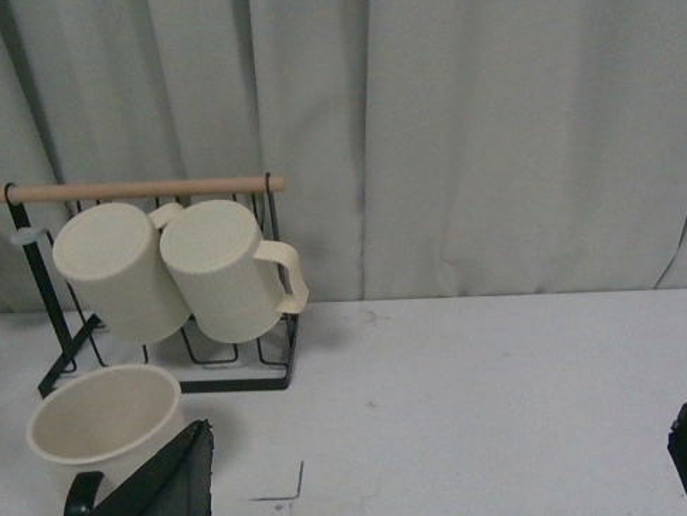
Along the tool axis, the cup at (220, 261) sits beyond the tool tip by 0.291 m.
The left-right offset of the cup at (220, 261) with respect to the end effector is 0.120 m to the left.
